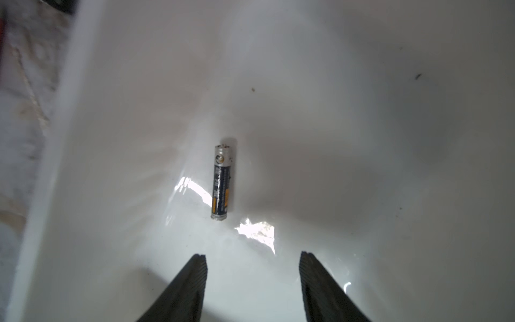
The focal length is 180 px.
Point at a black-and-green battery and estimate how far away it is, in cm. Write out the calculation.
Location: (222, 150)
Edge pixels: (219, 220), (224, 144)
Apparent size = √((224 - 219)² + (220 - 144)²) = 76 px
True size ≈ 4.6 cm
Depth = focal length · true size / apparent size = 180 · 4.6 / 76 = 10.9 cm
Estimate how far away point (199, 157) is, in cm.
11.6
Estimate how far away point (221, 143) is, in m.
0.113
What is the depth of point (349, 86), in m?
0.099
